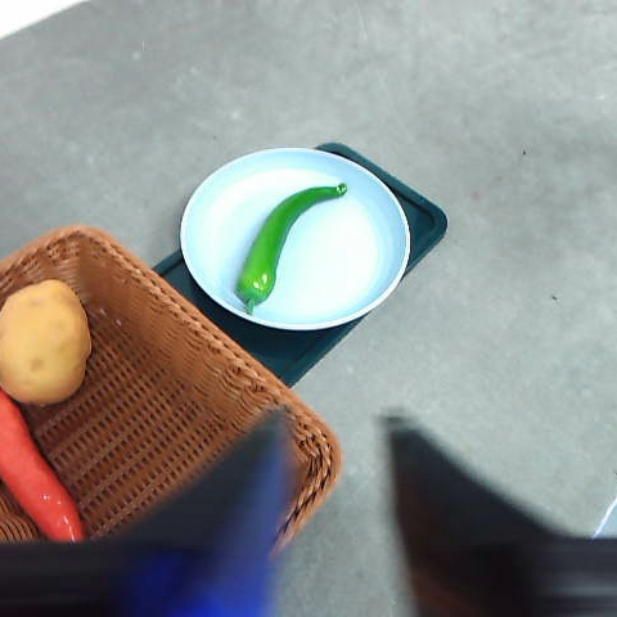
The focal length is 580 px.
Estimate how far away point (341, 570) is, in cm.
39.8
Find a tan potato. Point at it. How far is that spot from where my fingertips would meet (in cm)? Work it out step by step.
Where the fingertips would meet: pixel (335, 427), depth ≈ 13.3 cm
Tan potato: pixel (39, 339), depth ≈ 39.6 cm
Forward = object depth - fingertip depth = 39.6 - 13.3 = 26.3 cm
Right of the fingertips ≈ -20.0 cm
Down from the fingertips ≈ -0.6 cm
Straight-line distance = √(forward² + right² + down²) = √(26.3² + (-20.0)² + (-0.6)²) = 33.0 cm
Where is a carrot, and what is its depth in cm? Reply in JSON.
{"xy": [12, 444], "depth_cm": 38.2}
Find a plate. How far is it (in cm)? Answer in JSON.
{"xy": [352, 257], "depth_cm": 53.7}
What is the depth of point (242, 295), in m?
0.49
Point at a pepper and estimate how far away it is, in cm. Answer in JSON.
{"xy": [278, 237], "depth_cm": 51.9}
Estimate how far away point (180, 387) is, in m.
0.45
